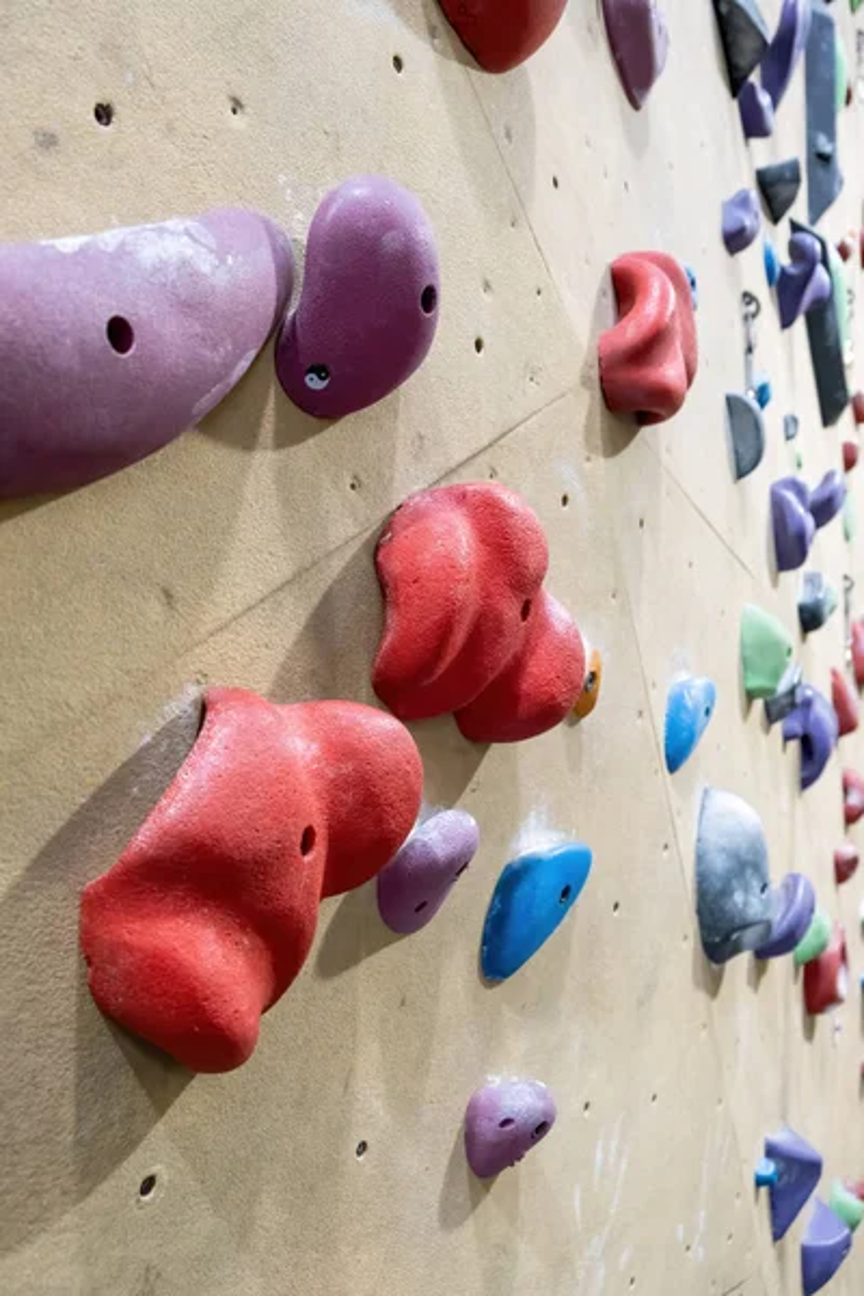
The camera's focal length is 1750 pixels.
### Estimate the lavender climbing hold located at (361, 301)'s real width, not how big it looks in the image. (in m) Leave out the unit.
0.10

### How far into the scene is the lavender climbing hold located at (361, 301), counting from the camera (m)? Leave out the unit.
1.24

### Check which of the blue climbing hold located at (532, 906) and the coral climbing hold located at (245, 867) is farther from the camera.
blue climbing hold

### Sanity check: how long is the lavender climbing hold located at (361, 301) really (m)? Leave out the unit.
0.17

